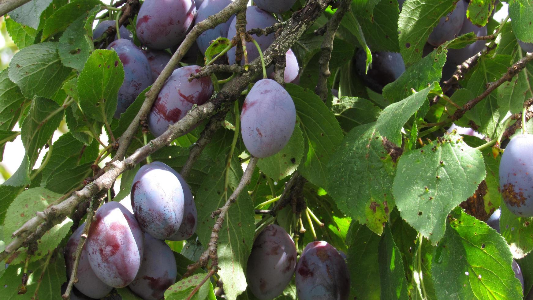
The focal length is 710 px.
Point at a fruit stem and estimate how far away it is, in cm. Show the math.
Location: (261, 58)
Edges: (255, 39), (266, 78)
Span in pixels = √((266 - 255)² + (78 - 39)²) = 41 px
Physical span ≈ 2.2 cm
Distance = focal length × physical span / span in pixels = 710 × 2.2 / 41 = 38.1 cm
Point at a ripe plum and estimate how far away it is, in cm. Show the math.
Location: (267, 118)
Edges: (262, 157), (271, 79)
Span in pixels = √((271 - 262)² + (157 - 79)²) = 79 px
Physical span ≈ 4.1 cm
Distance = focal length × physical span / span in pixels = 710 × 4.1 / 79 = 36.8 cm
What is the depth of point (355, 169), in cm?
41.4
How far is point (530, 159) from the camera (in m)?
0.369
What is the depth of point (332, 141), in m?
0.439
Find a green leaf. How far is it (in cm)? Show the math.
Location: (363, 177)
Edges: (356, 127), (372, 230)
Span in pixels = √((372 - 356)² + (230 - 127)²) = 104 px
Physical span ≈ 6.0 cm
Distance = focal length × physical span / span in pixels = 710 × 6.0 / 104 = 41.0 cm
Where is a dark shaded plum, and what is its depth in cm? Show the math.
Location: (115, 245)
Edges: (112, 201), (117, 286)
Span in pixels = √((117 - 112)² + (286 - 201)²) = 85 px
Physical span ≈ 4.4 cm
Distance = focal length × physical span / span in pixels = 710 × 4.4 / 85 = 36.8 cm
